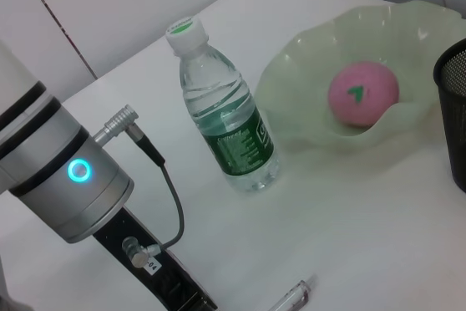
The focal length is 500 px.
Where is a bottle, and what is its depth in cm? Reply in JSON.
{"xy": [225, 114], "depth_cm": 45.6}
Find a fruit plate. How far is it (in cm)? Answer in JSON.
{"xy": [292, 55], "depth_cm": 57.8}
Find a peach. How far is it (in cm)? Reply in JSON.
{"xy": [362, 92], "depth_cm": 48.4}
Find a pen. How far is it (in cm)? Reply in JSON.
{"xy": [280, 309], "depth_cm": 40.0}
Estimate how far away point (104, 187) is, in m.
0.29
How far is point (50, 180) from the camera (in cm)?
27.8
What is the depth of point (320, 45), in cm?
58.3
